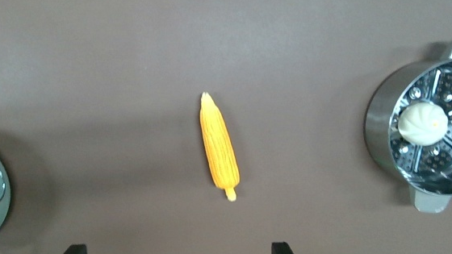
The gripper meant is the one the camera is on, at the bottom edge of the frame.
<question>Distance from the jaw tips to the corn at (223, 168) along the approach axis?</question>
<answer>15.5 in</answer>
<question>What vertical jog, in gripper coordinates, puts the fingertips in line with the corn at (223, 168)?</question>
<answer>1.9 in down</answer>
